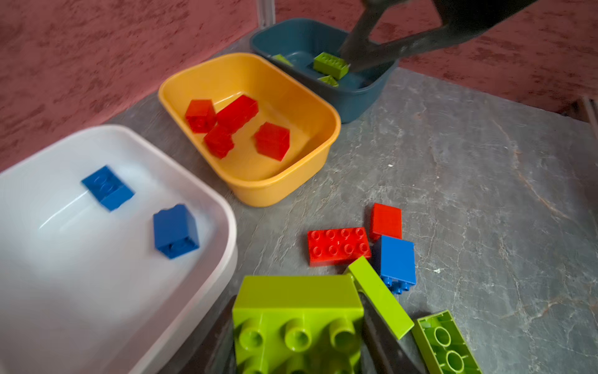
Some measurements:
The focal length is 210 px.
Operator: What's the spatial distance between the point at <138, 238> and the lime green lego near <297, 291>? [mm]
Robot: 240 mm
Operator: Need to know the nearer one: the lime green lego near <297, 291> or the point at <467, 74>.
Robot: The lime green lego near <297, 291>
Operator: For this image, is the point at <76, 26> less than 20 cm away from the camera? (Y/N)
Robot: N
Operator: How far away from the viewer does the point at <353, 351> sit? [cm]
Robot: 7.5 cm
